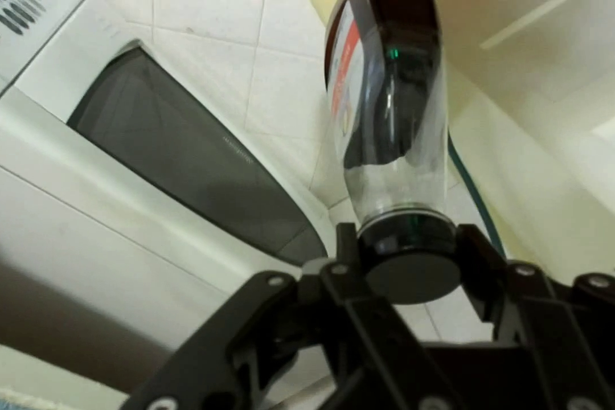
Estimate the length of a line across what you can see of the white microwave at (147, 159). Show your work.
Real size ~ 26.5 cm
Endpoints: (147, 44), (147, 337)
Size in the image = 337 - 44 = 293 px
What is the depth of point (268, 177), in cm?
49.3
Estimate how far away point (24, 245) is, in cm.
27.7
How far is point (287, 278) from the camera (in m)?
0.120
